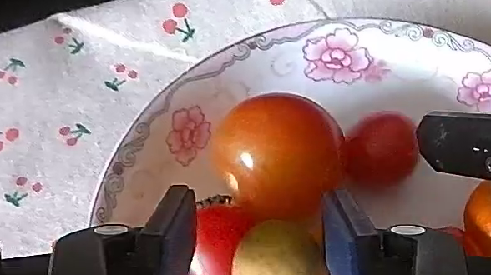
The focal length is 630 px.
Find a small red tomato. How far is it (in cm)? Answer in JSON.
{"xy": [378, 147], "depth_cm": 21.0}
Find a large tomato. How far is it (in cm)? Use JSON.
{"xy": [277, 154], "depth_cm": 18.6}
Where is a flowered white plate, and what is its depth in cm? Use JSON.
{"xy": [349, 50], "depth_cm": 23.9}
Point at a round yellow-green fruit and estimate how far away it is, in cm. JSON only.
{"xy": [277, 270], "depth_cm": 15.4}
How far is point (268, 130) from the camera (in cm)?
18.9
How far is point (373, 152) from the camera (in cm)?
21.0
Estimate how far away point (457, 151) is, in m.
0.176
